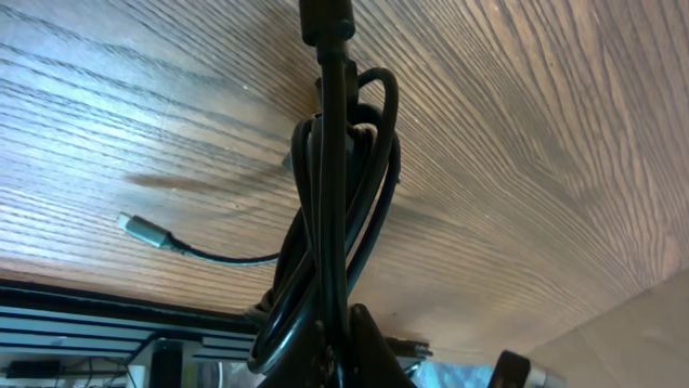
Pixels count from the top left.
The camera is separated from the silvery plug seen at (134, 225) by 23 cm.
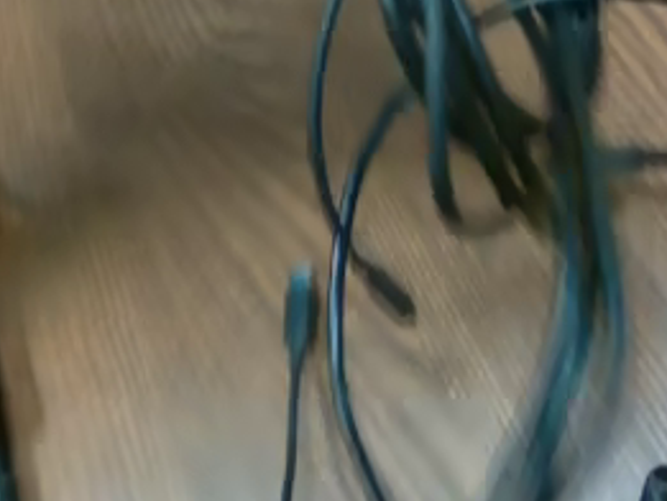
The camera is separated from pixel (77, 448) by 39 cm.
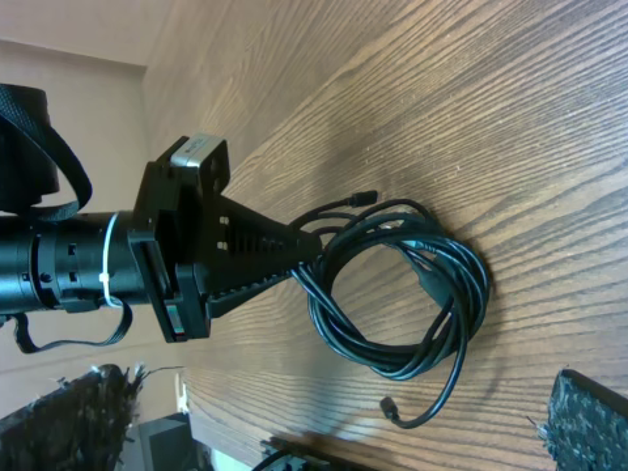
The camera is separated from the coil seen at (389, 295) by 36 cm.
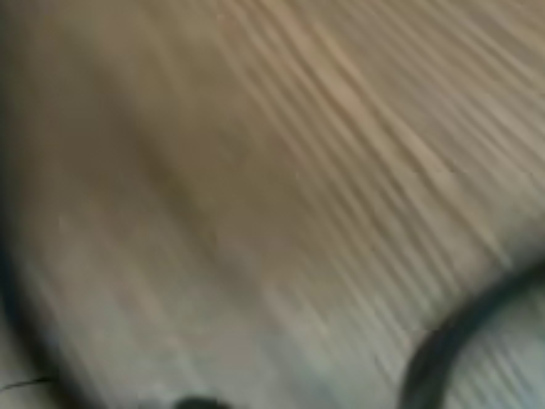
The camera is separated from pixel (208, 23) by 29 cm.
